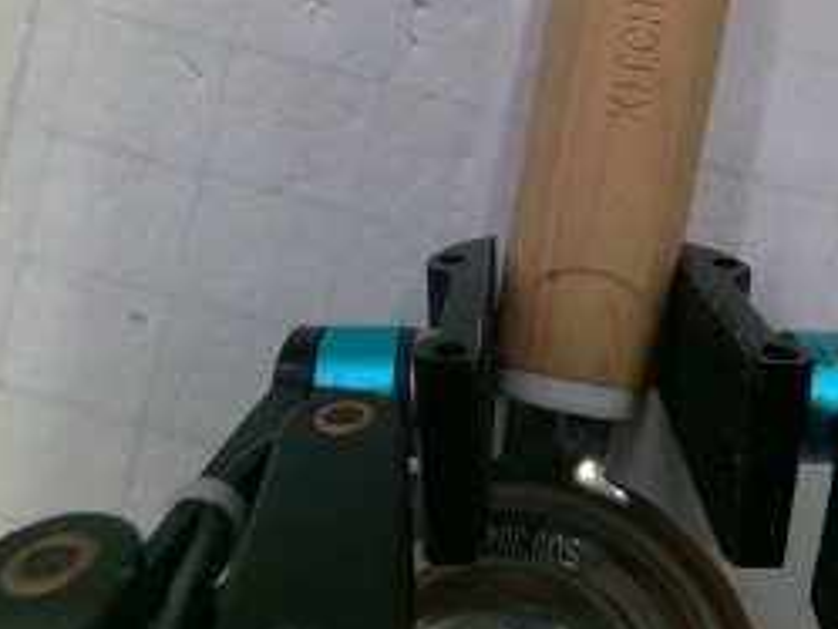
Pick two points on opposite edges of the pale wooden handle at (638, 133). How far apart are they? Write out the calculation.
Actual size ≈ 2.0 cm
Endpoints: (528, 114), (700, 145)
Apparent size = sqrt((700 - 528)^2 + (145 - 114)^2) = 175 px
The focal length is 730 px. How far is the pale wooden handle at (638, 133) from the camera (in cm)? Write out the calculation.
Distance from the camera = focal length * actual size / apparent size = 730 * 2.0 / 175 = 8.3 cm
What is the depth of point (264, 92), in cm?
10.9
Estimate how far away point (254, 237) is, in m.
0.11
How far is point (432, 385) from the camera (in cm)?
6.7
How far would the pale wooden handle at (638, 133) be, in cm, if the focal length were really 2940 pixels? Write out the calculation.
Distance from the camera = focal length * actual size / apparent size = 2940 * 2.0 / 175 = 33.6 cm
